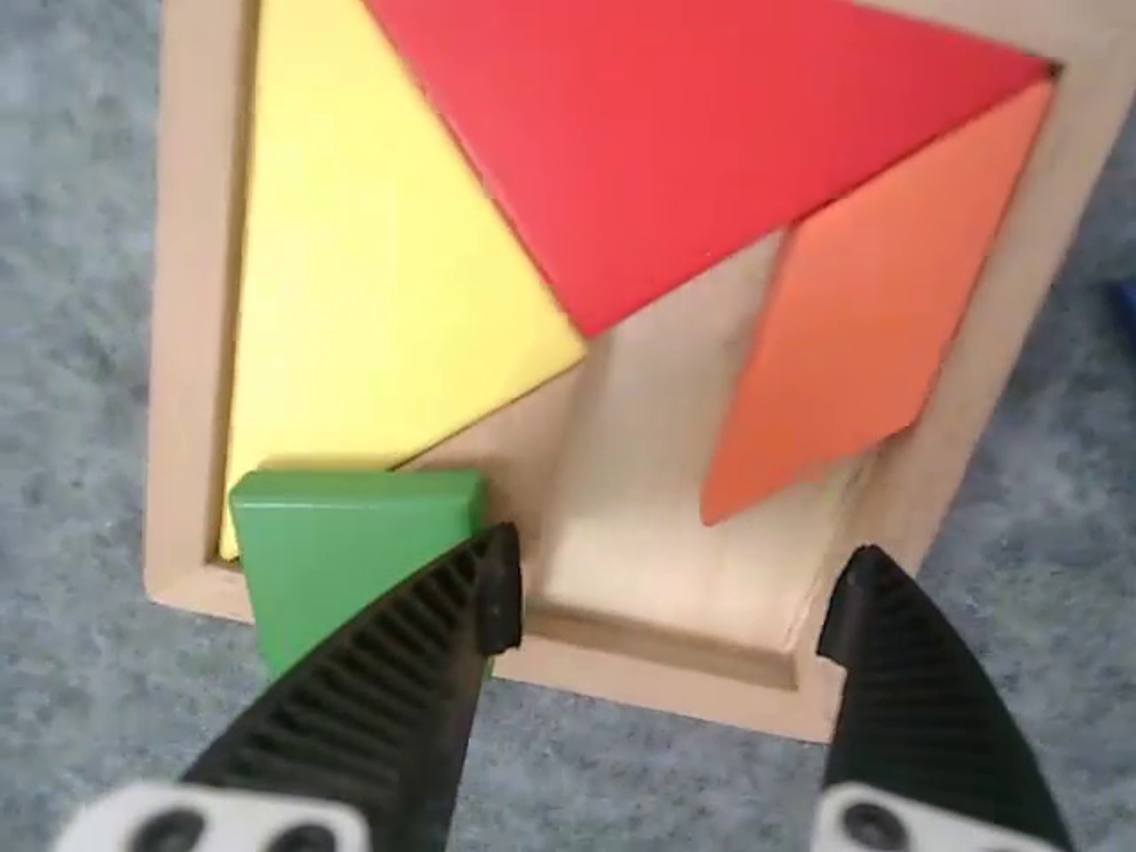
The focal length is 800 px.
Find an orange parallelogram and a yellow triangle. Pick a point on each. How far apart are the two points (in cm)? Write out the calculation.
Orange parallelogram: pixel (870, 302), depth ≈ 11.2 cm
Yellow triangle: pixel (382, 302), depth ≈ 11.5 cm
Offset across the image ≈ 6.9 cm
Depth offset = 11.5 - 11.2 = 0.3 cm
Distance = √(offset across the image² + depth offset²) = √(6.9² + 0.3²) = 6.9 cm
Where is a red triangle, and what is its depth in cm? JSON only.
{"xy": [675, 125], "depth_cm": 10.4}
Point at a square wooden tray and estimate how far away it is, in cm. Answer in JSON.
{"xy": [192, 355], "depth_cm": 11.6}
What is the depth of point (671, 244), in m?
0.110
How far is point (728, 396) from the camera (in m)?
0.124
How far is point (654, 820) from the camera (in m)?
0.161
